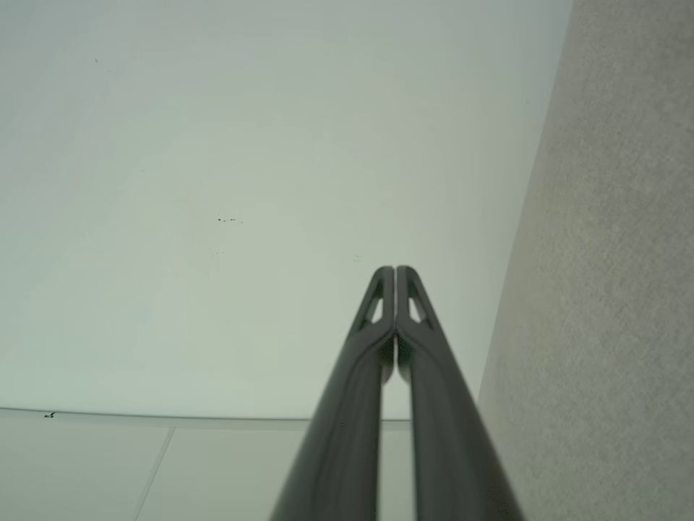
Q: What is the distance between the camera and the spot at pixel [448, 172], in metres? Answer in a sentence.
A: The estimated depth of the spot at pixel [448, 172] from the camera is 0.599 metres.
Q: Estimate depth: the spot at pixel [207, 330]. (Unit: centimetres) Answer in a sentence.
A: Seen from the camera, the spot at pixel [207, 330] lies at a depth of 80.6 centimetres.
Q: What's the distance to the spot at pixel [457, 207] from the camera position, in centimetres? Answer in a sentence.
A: The range from the camera to the spot at pixel [457, 207] is 63.4 centimetres.
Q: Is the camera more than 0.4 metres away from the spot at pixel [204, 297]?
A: yes
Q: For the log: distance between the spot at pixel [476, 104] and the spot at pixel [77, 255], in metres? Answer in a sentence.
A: In the real scene, the spot at pixel [476, 104] and the spot at pixel [77, 255] are separated by 0.793 metres, point to point.
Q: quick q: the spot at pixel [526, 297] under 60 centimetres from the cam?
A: yes
